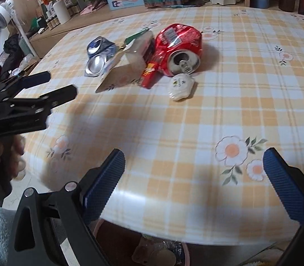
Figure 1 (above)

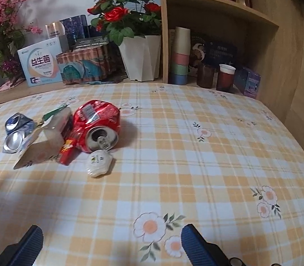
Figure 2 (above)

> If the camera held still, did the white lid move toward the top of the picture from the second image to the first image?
Yes.
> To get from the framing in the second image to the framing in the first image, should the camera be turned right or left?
Left.
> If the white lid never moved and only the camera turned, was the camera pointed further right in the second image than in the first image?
Yes.
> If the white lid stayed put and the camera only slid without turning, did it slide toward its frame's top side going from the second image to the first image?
No.
